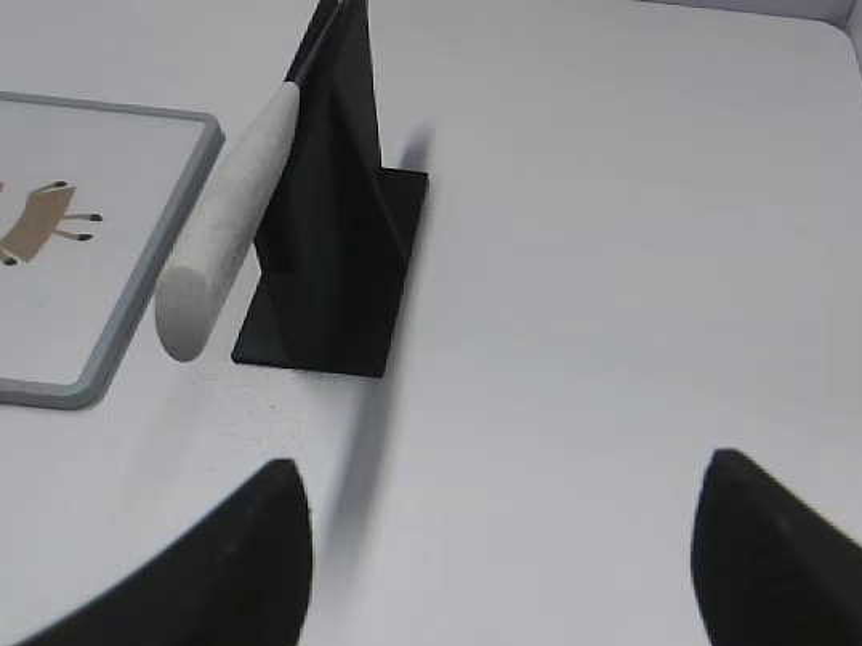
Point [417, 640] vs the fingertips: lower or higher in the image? Lower.
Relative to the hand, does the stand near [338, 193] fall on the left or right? Left.
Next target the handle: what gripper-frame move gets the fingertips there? 0.092 meters to the left; 0.003 meters up; 0.164 meters forward.
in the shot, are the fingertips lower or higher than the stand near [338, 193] Lower.
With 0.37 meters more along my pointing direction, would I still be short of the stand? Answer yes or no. No.
